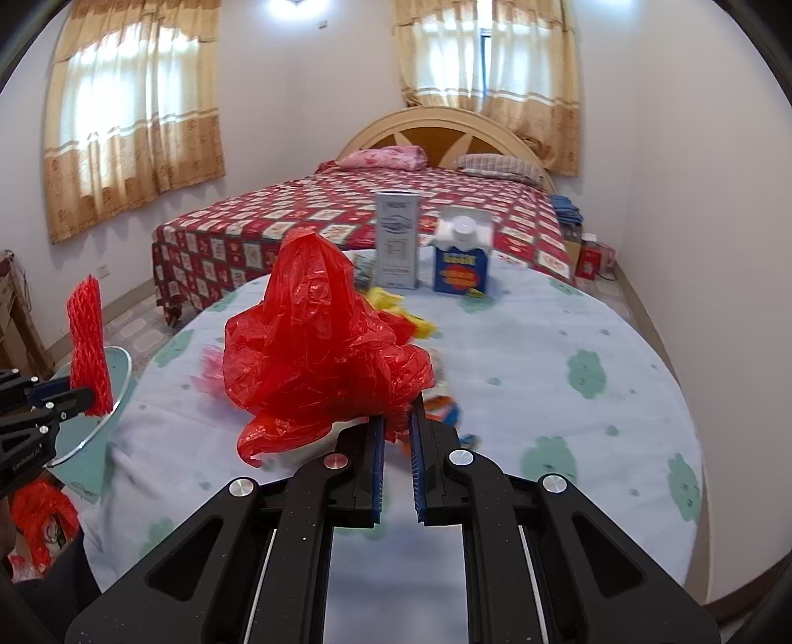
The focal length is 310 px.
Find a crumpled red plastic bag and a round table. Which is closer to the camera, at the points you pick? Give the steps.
Crumpled red plastic bag: pixel (317, 342), depth ≈ 8.3 cm
Round table: pixel (569, 436), depth ≈ 20.3 cm
Compare the depths: 8.3 < 20.3
Closer: crumpled red plastic bag
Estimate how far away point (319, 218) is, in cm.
77.3
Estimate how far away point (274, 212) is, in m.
0.900
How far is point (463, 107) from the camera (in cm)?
200.2
